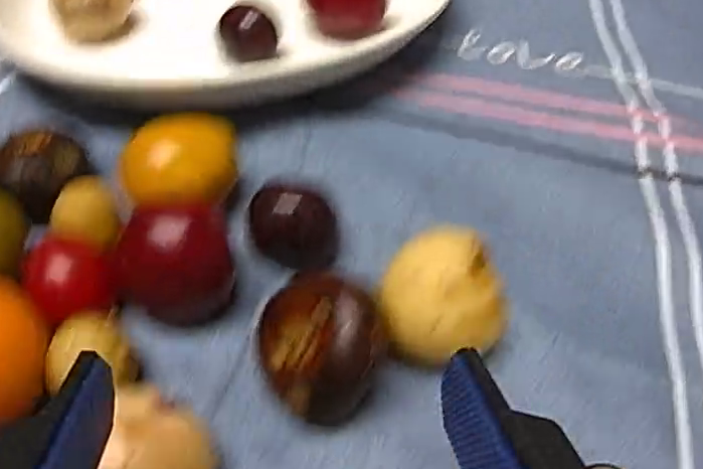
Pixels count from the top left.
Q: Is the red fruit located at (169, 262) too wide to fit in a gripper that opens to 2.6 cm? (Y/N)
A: Y.
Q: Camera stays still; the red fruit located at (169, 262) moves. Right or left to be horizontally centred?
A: Right.
